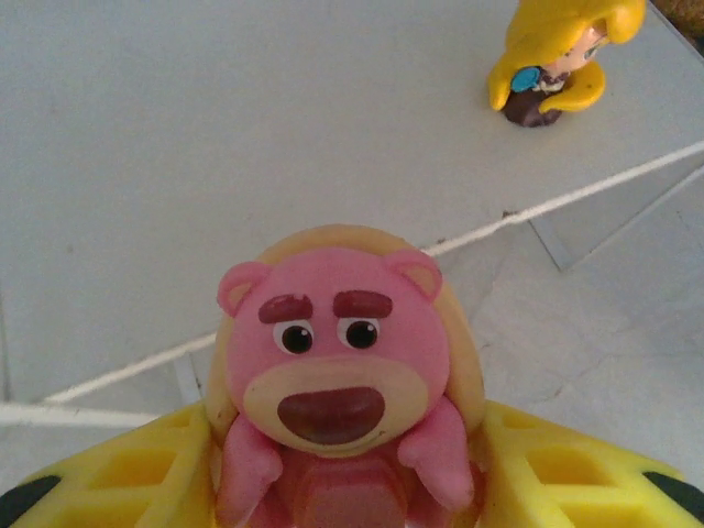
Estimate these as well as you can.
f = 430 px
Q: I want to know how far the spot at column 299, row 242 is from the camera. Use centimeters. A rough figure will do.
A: Close to 8 cm.
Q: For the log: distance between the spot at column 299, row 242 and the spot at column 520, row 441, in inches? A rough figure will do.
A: They're about 2 in apart.
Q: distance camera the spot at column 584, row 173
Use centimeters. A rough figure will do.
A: The depth is 16 cm.
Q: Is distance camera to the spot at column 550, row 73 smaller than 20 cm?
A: Yes
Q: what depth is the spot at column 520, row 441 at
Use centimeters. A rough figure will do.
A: Approximately 7 cm.
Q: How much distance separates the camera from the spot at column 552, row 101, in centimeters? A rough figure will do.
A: Close to 16 cm.
